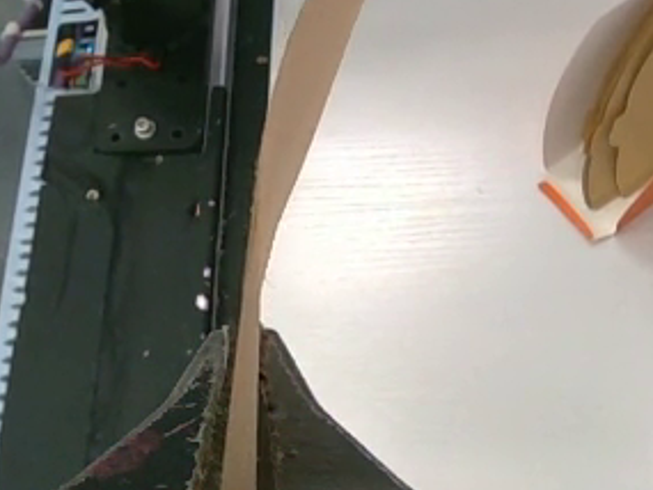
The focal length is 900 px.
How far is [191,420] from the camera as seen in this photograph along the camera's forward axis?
4.03 inches

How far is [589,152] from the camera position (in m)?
0.482

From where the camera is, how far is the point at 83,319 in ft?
1.700

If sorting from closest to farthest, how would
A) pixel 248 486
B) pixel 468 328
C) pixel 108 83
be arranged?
pixel 248 486 < pixel 468 328 < pixel 108 83

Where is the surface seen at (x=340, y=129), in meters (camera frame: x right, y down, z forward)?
(0.008, -0.071, 0.550)

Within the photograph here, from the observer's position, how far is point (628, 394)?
1.538ft

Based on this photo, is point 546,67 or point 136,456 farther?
point 546,67

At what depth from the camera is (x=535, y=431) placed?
467mm

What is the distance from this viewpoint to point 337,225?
1.725 feet

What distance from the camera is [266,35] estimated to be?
1.922 feet

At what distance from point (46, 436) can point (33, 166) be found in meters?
0.176

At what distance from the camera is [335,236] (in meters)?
0.523

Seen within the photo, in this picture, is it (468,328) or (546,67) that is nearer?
(468,328)

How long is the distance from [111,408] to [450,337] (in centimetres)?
19.1

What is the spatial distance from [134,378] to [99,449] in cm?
4.3

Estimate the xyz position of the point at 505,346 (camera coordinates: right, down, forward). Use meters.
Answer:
(0.094, 0.054, 0.486)

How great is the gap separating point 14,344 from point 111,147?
13.4 cm

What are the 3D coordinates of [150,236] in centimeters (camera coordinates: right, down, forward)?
(-10.6, -0.5, 53.5)

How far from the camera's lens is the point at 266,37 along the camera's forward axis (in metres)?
0.585

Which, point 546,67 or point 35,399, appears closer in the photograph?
point 35,399

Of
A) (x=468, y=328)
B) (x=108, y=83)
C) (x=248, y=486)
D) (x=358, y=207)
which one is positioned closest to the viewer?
(x=248, y=486)

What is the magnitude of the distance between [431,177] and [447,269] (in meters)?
0.058

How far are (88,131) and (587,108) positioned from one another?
303mm
